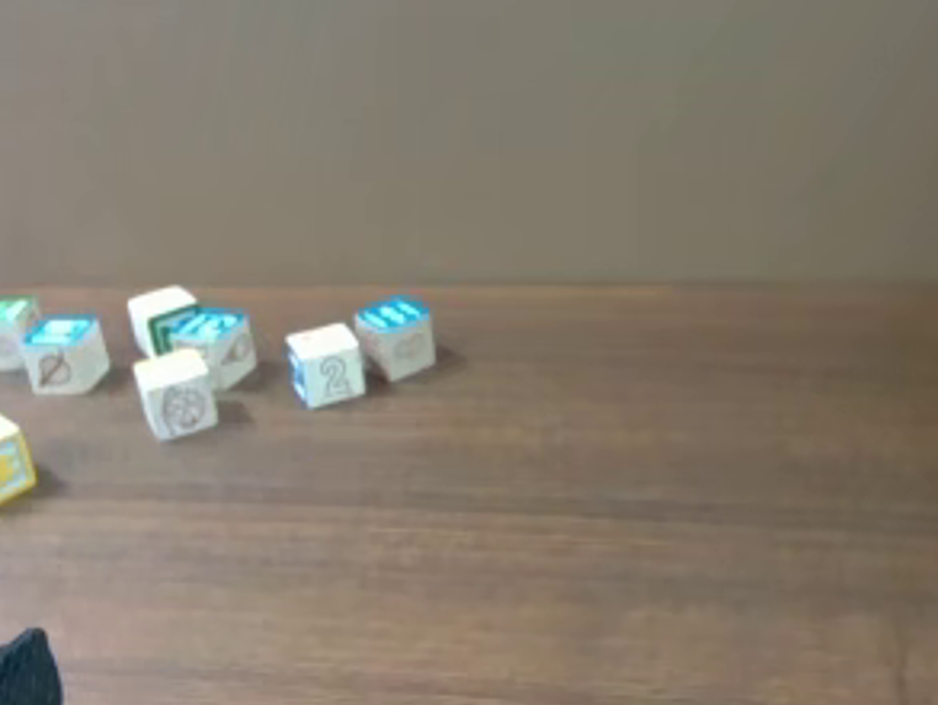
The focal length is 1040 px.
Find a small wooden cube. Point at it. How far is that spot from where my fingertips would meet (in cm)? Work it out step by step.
Where the fingertips would meet: at (558, 698), depth ≈ 9.5 cm
Small wooden cube: at (62, 347), depth ≈ 53.7 cm
Ahead = object depth - fingertip depth = 53.7 - 9.5 = 44.2 cm
Right of the fingertips ≈ -25.8 cm
Down from the fingertips ≈ -1.9 cm
Straight-line distance = √(ahead² + right² + down²) = √(44.2² + (-25.8)² + (-1.9)²) = 51.2 cm
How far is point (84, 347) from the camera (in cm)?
54.2
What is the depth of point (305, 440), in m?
0.490
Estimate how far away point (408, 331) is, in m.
0.539
